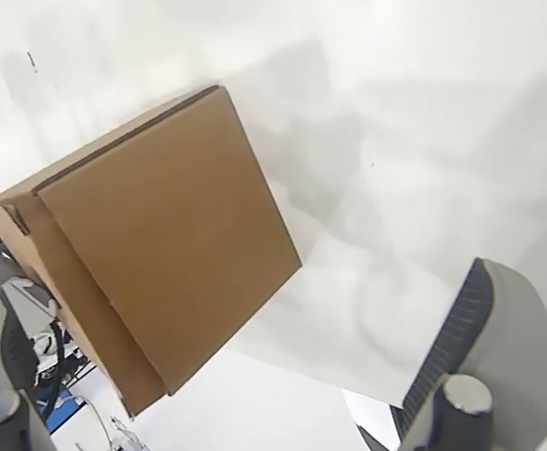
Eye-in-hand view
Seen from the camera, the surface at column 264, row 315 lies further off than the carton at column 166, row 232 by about 0.082 m.
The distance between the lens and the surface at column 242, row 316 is 0.167 m.
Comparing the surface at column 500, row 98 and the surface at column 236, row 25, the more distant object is the surface at column 236, row 25.
